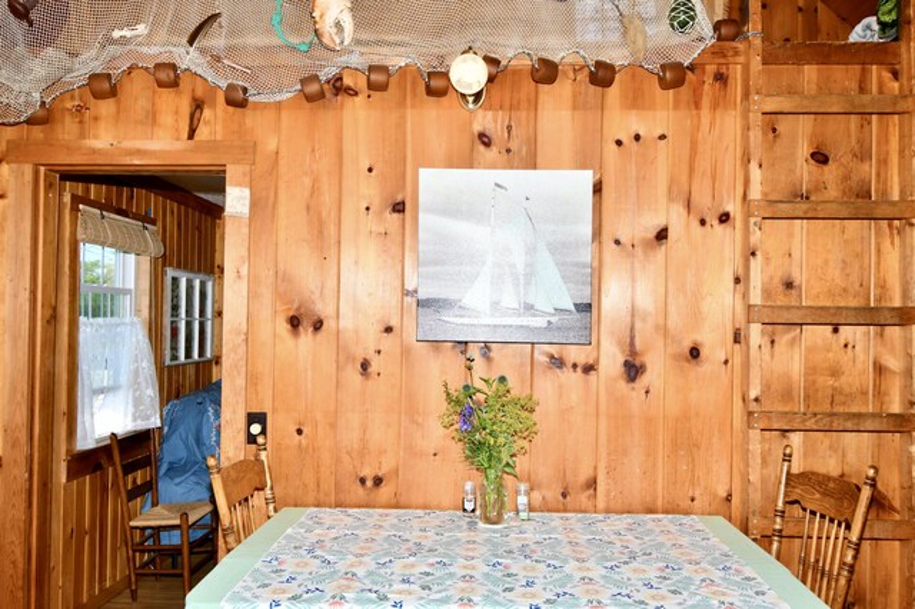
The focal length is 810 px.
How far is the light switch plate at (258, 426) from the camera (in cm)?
256.8
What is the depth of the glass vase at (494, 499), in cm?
226.0
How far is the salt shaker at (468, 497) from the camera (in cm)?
237.7
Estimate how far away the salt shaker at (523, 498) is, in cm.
234.6
